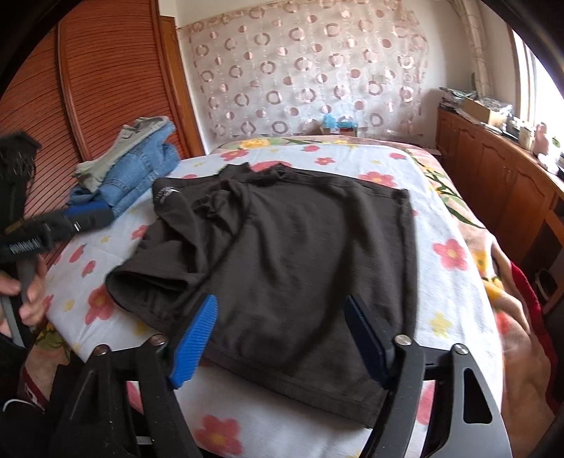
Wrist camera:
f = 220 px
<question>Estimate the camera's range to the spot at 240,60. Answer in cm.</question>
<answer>149.5 centimeters</answer>
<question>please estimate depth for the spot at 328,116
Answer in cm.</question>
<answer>172.0 centimeters</answer>
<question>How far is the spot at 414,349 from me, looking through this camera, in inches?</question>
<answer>2.4 inches</answer>
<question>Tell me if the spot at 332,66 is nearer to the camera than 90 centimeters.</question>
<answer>No</answer>
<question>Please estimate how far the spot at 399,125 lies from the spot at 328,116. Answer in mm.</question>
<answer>662 millimeters</answer>
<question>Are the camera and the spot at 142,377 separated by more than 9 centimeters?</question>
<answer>No</answer>
